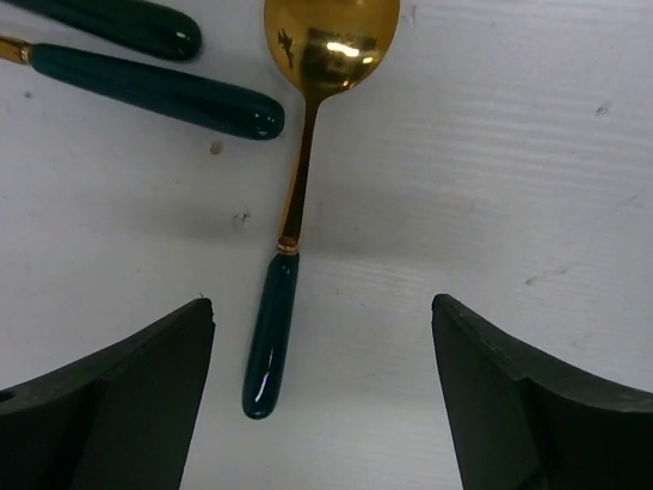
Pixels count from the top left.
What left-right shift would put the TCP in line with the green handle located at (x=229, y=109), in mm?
left by 28
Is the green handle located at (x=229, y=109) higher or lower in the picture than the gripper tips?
higher
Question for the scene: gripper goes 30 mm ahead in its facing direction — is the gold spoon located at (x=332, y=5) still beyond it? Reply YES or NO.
YES
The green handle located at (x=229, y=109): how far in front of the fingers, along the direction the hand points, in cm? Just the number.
4.5
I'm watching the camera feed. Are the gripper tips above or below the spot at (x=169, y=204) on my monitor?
below
